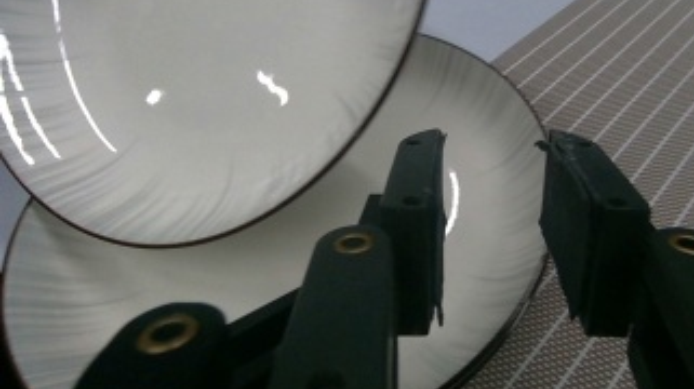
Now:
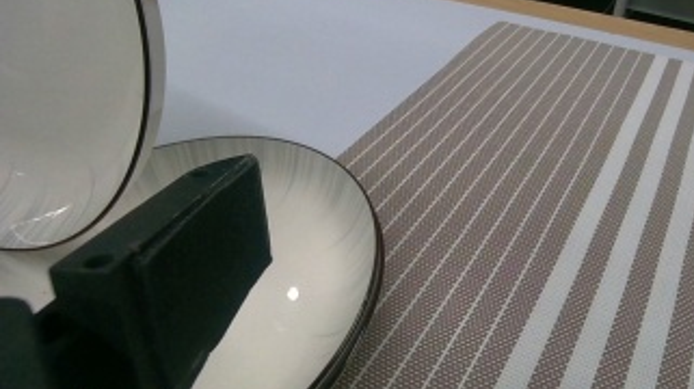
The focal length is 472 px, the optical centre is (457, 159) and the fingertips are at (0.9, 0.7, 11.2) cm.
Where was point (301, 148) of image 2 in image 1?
[456, 51]
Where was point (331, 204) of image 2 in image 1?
[490, 119]
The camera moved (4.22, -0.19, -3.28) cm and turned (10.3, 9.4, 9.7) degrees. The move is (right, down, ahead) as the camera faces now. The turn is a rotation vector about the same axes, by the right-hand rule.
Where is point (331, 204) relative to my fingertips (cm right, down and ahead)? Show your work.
In image 1: (490, 119)
Lens distortion: small
Without the rotation = (490, 119) rotated by (-10.3, -9.4, -9.7) degrees = (413, 205)
Disparity in x = 413 − 331 = 82 px
Pixels from centre = 413 − 457 = -44 px
Depth = (focal length × move right − pixels from centre × move ahead) ÷ disparity = (472 × 4.22 − (-44) × (-3.28)) ÷ 82 = (1991.84 − 144.32) ÷ 82 = 1847.52 ÷ 82 = 22.5 cm
Right of the camera = (x − centre x) × depth ÷ focal length = (331 − 457) × 22.5 ÷ 472 = -6.0 cm
Down from the camera = (y − centre y) × depth ÷ focal length = (204 − 159) × 22.5 ÷ 472 = 2.1 cm
Offset = (right, down, depth) − fingertips = (-6.0, 2.1, 22.5) − (0.9, 0.7, 11.2) = (-6.9, 1.4, 11.3) cm
Between the fingers? no
